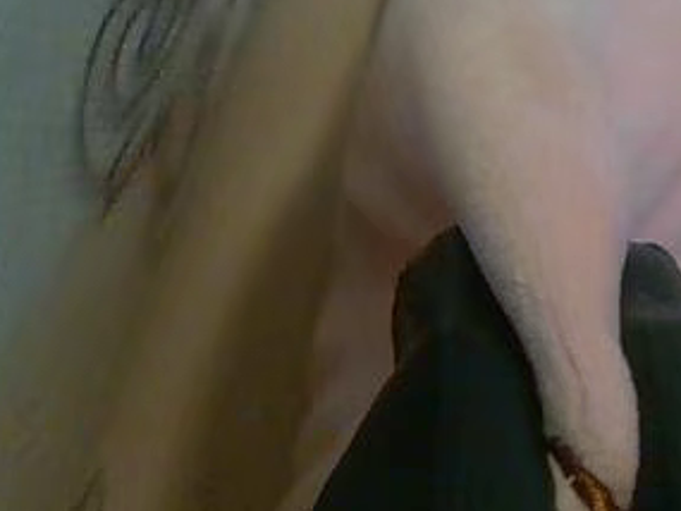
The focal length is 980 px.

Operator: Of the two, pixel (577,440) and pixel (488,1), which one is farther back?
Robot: pixel (488,1)
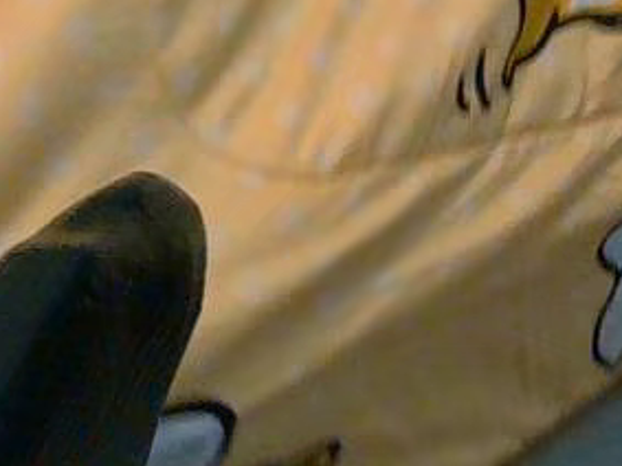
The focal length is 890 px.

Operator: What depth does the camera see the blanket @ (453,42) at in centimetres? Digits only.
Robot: 38.0
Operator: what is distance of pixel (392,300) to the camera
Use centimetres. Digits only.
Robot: 36.7
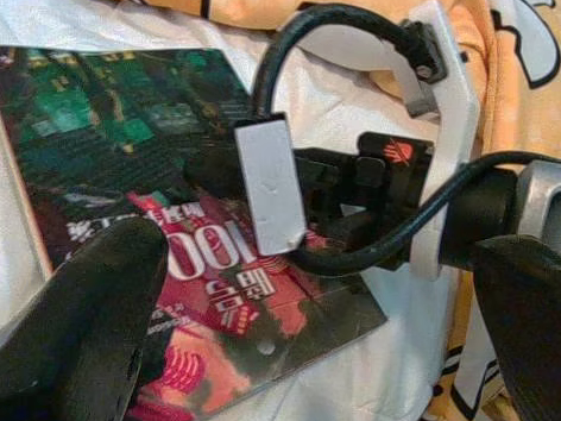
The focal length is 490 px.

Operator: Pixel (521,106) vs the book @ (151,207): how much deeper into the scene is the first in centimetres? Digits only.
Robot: 9.2
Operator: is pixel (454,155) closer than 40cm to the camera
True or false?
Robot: True.
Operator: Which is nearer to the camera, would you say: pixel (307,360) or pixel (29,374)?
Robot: pixel (29,374)
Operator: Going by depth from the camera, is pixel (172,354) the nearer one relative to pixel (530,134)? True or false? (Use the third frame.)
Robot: True.
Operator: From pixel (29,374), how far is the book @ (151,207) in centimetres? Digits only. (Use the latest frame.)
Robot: 16.7
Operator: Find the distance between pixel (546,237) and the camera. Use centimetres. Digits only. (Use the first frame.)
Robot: 7.1
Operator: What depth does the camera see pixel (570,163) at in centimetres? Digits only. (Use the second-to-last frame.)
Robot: 42.5
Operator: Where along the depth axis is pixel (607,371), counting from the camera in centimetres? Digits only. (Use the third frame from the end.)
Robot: 6.5
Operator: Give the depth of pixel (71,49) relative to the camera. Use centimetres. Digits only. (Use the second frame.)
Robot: 31.1
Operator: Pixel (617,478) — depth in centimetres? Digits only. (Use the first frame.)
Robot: 6.2
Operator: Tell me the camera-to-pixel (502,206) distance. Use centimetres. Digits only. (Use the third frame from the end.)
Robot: 7.3
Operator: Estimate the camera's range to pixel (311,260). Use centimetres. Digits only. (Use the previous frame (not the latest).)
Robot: 33.6
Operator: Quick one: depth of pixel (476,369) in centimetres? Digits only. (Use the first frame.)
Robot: 6.6
